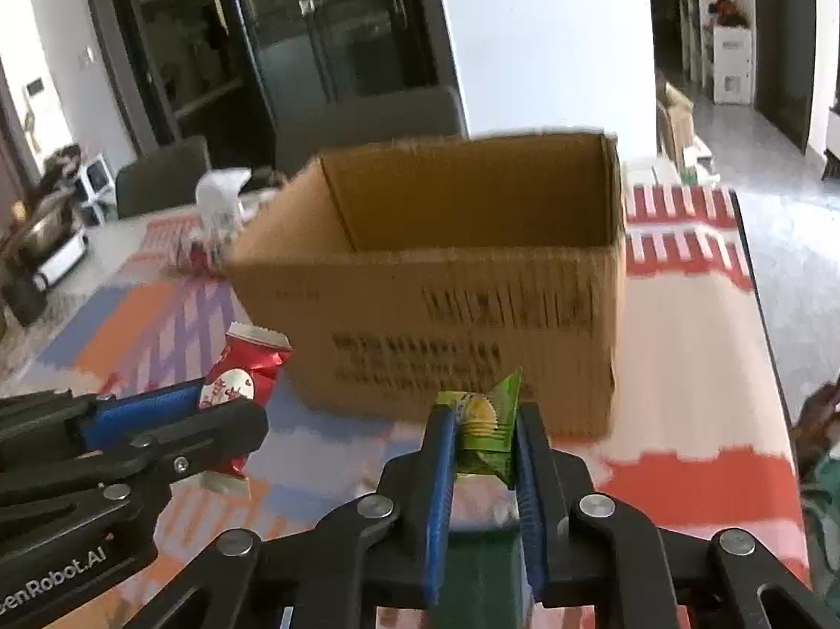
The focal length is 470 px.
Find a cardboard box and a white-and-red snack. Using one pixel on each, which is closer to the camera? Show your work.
Cardboard box: pixel (410, 271), depth ≈ 21.7 cm
White-and-red snack: pixel (251, 359), depth ≈ 14.7 cm
Depths: 14.7 < 21.7
Answer: white-and-red snack
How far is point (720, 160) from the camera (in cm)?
221.6
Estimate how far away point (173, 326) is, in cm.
47.5
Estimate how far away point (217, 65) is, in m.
2.634
